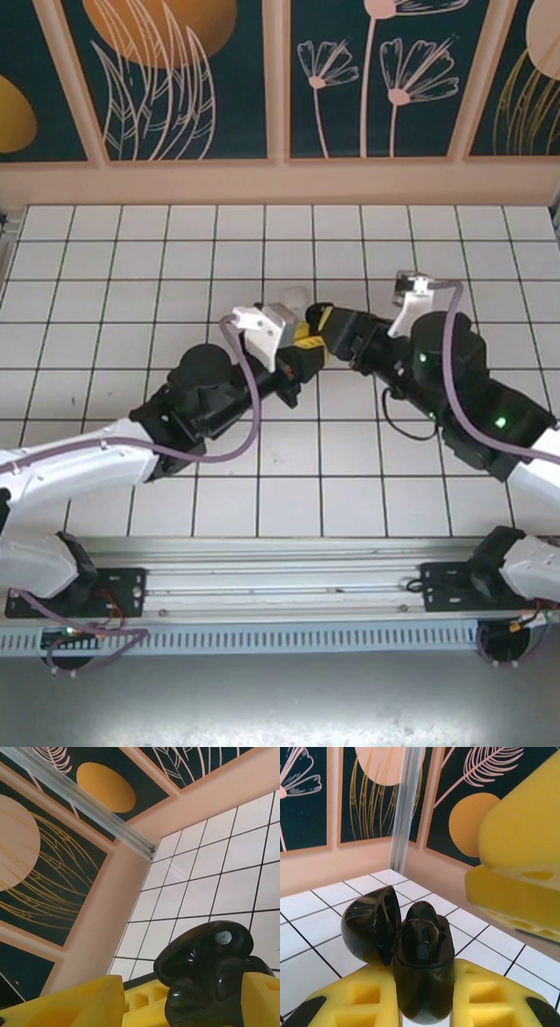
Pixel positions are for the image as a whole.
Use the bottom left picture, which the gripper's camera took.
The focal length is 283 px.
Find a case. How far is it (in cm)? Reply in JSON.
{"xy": [209, 985], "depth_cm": 11.8}
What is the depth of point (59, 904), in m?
0.755
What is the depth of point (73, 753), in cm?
70.9
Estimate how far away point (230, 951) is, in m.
0.129
